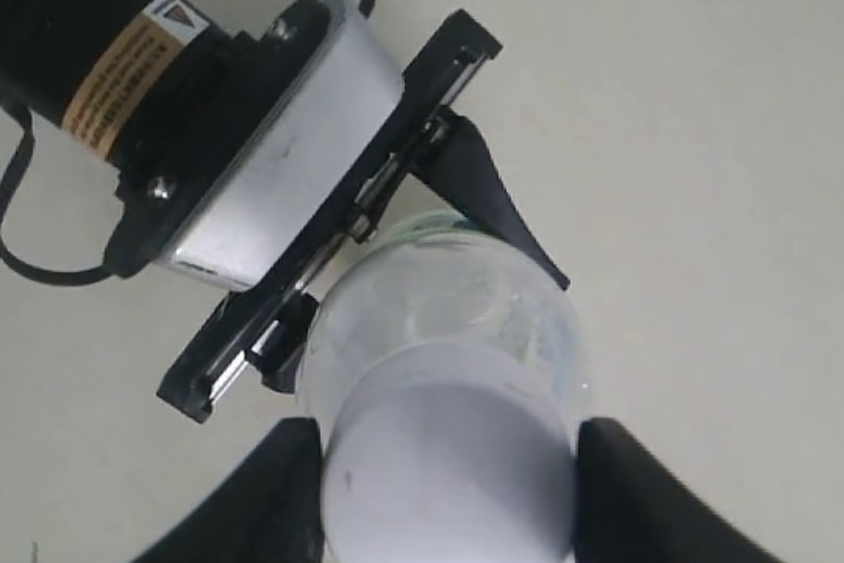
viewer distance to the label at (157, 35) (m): 0.224
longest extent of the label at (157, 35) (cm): 5.1
